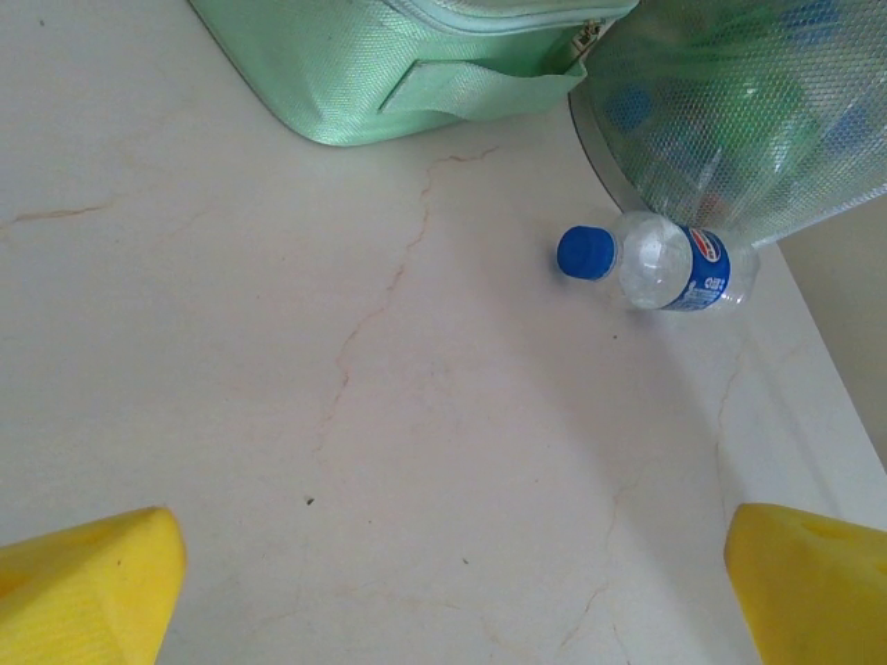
**Question:** Direction in the image for moving the blue Pepsi label near <710, 276> to the mint-green zip case near <352, 72>? Answer up or down.
**Answer:** up

**Question:** Moving the blue cap near <586, 250> toward the mint-green zip case near <352, 72>: is that a move to the left or to the right in this view?
**Answer:** left

**Question:** Which way, left or right, should the mint-green zip case near <352, 72> be dragged across the image to reach the blue Pepsi label near <710, 276>?
**Answer:** right

**Question:** Is the blue cap near <586, 250> less broad than 70 mm?
**Answer:** yes

**Question:** The blue cap near <586, 250> is the goal: which vertical direction on screen gets the mint-green zip case near <352, 72> there?
**Answer:** down

